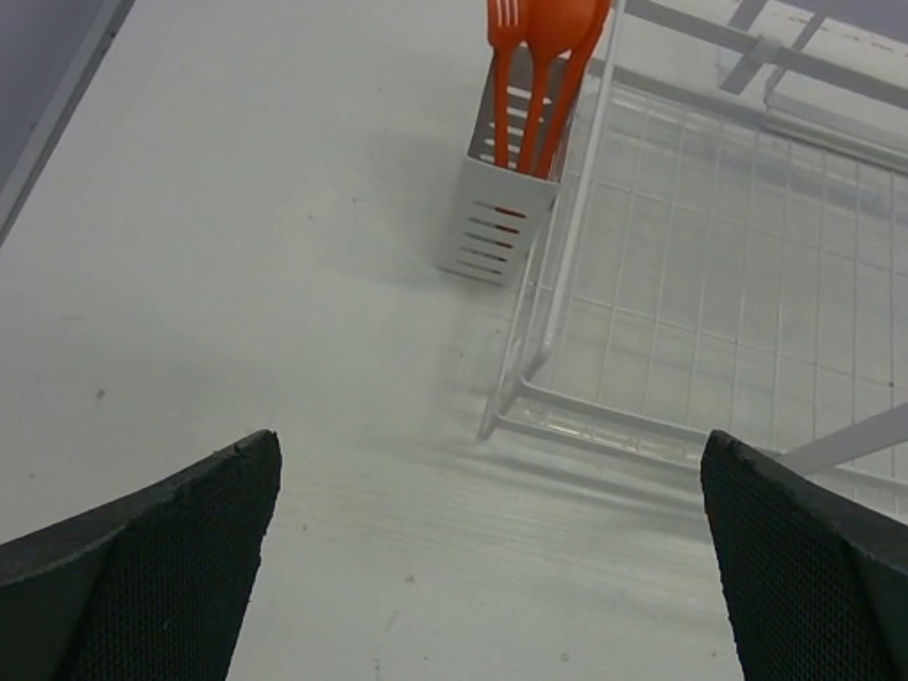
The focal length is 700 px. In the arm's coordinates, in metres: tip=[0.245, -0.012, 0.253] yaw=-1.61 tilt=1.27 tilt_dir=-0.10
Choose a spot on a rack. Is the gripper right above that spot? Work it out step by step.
Rack: pixel (796, 288)
Going straight down, the gripper lands at: (407, 595)
Offset right in the image: about 0.257 m
Offset up in the image: about 0.210 m
Image right, in the arm's axes = (cos(yaw), sin(yaw)) = (cos(-1.61), sin(-1.61)) = (-0.039, -0.999)
Image up, in the arm's axes = (-sin(yaw), cos(yaw)) = (0.999, -0.039)
Move = offset right * image right + offset up * image up = 0.257 * (-0.039, -0.999) + 0.210 * (0.999, -0.039) = (0.200, -0.265) m
Target = tip + move = (0.245, -0.012) + (0.200, -0.265) = (0.445, -0.277) m
Distance to move = sqrt(0.200^2 + (-0.265)^2) = 0.332 m
Lined up (within 0.02 m)? 0.332 >= 0.02, so no
